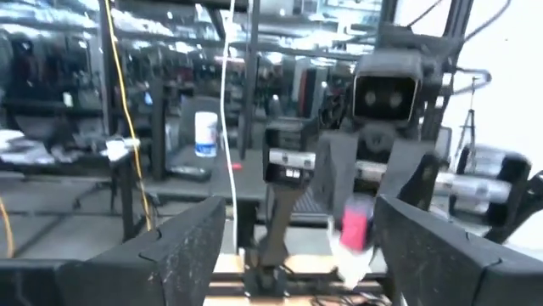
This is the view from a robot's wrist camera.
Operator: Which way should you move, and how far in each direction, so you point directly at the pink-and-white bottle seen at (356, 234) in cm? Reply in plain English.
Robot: 3.5 centimeters right and 3.6 centimeters down to line up with the pink-and-white bottle seen at (356, 234).
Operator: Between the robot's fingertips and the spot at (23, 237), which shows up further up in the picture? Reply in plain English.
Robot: In the picture, the robot's fingertips appear further up.
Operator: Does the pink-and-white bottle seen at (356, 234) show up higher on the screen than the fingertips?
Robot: No.
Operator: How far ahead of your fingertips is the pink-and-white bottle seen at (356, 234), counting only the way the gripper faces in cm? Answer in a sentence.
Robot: It's 3.0 centimeters.
